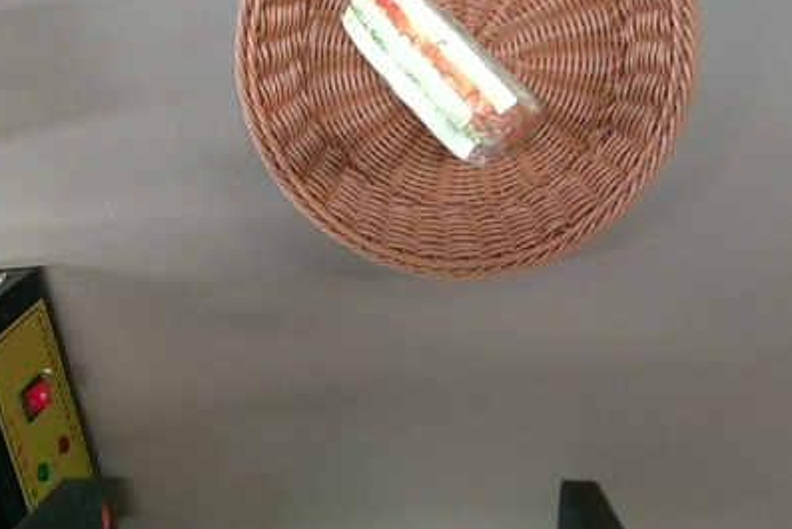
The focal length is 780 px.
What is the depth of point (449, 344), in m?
0.626
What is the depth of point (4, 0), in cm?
55.2
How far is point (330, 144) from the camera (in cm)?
56.0
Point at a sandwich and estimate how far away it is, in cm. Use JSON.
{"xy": [439, 66], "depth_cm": 45.3}
